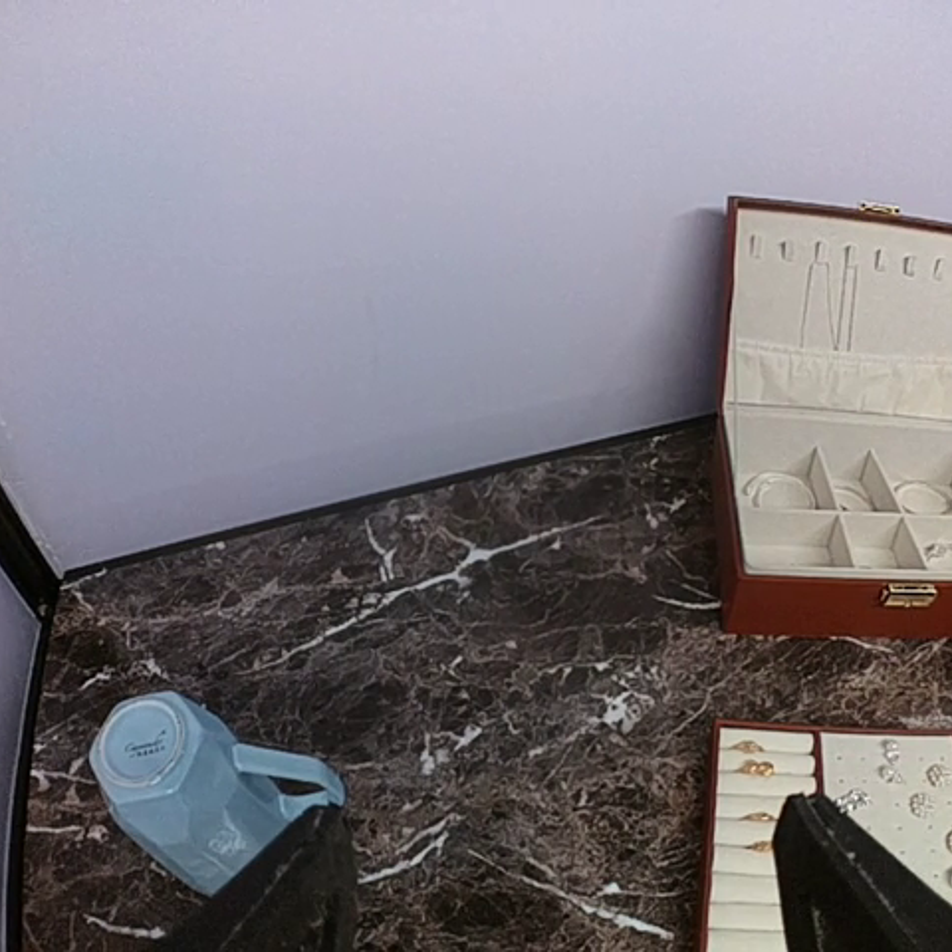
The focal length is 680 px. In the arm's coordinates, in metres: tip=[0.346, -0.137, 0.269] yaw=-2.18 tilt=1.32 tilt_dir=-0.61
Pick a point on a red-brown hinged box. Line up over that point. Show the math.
Red-brown hinged box: pixel (867, 520)
Spot straight below the gripper: below the image
Offset right in the image: about 0.225 m
Offset up in the image: about 0.307 m
Image right, in the arm's axes = (cos(yaw), sin(yaw)) = (cos(-2.18), sin(-2.18)) = (-0.572, -0.820)
Image up, in the arm's axes = (-sin(yaw), cos(yaw)) = (0.820, -0.572)
Move = offset right * image right + offset up * image up = 0.225 * (-0.572, -0.820) + 0.307 * (0.820, -0.572) = (0.123, -0.360) m
Target = tip + move = (0.346, -0.137) + (0.123, -0.360) = (0.469, -0.497) m
Length of the move = sqrt(0.123^2 + (-0.360)^2) = 0.380 m
Lined up already (within 0.02 m)? 0.380 >= 0.02, so no
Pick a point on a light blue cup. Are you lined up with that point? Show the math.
Light blue cup: pixel (187, 792)
Spot straight below the gripper: below the image
Offset right in the image: about -0.165 m
Offset up in the image: about 0.069 m
Image right, in the arm's axes = (cos(yaw), sin(yaw)) = (cos(-2.18), sin(-2.18)) = (-0.572, -0.820)
Image up, in the arm's axes = (-sin(yaw), cos(yaw)) = (0.820, -0.572)
Move = offset right * image right + offset up * image up = -0.165 * (-0.572, -0.820) + 0.069 * (0.820, -0.572) = (0.151, 0.096) m
Target = tip + move = (0.346, -0.137) + (0.151, 0.096) = (0.497, -0.041) m
Length of the move = sqrt(0.151^2 + 0.096^2) = 0.179 m
Lined up (within 0.02 m)? 0.179 >= 0.02, so no
